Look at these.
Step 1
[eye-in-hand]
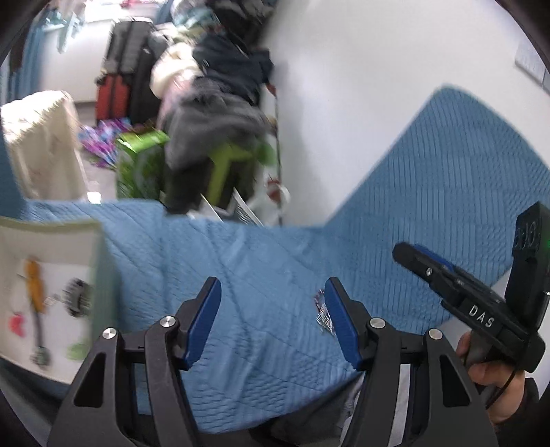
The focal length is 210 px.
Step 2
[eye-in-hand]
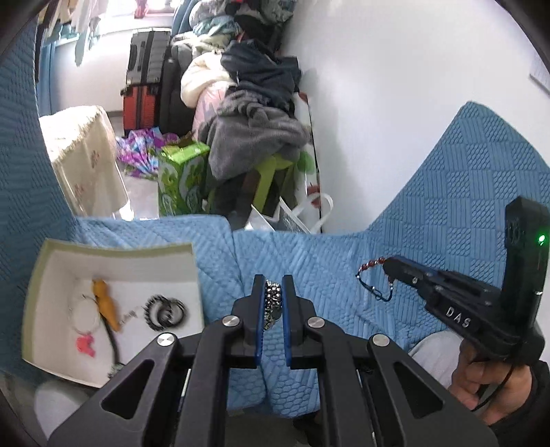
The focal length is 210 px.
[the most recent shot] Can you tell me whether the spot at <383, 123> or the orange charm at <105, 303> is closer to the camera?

The orange charm at <105, 303> is nearer.

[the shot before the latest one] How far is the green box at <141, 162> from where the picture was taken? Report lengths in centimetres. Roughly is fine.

The green box at <141, 162> sits about 60 centimeters away.

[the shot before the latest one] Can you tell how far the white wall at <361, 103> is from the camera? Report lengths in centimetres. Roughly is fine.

Roughly 49 centimeters from the viewpoint.

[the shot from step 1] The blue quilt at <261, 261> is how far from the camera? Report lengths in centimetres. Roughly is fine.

39 centimeters from the camera.

